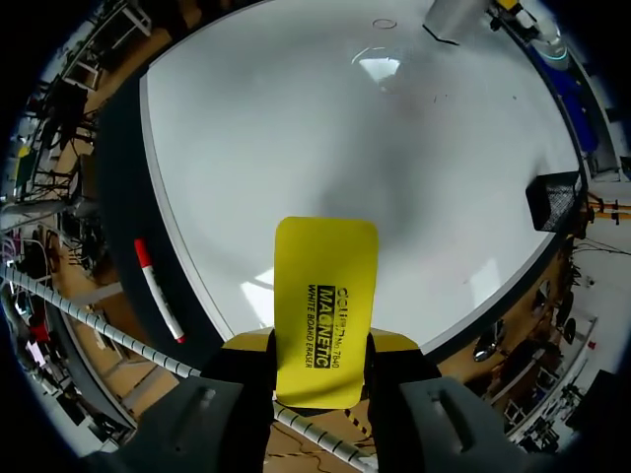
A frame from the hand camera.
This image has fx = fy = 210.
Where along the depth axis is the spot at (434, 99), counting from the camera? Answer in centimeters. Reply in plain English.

The spot at (434, 99) sits 17.6 centimetres from the camera.

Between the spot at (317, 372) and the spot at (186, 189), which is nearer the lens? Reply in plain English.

Of the spot at (186, 189) and the spot at (317, 372), the one in front from the camera's view is the spot at (317, 372).

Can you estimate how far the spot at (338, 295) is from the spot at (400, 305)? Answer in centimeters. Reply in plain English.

The 3D distance between the spot at (400, 305) and the spot at (338, 295) comes to 14.2 centimetres.

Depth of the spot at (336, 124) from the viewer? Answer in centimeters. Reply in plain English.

Relative to the camera, the spot at (336, 124) sits at a depth of 18.1 centimetres.

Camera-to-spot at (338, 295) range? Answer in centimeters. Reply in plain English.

The spot at (338, 295) sits 8.8 centimetres from the camera.

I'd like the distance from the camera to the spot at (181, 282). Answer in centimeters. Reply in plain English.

The spot at (181, 282) lies at roughly 19.9 centimetres from the camera.

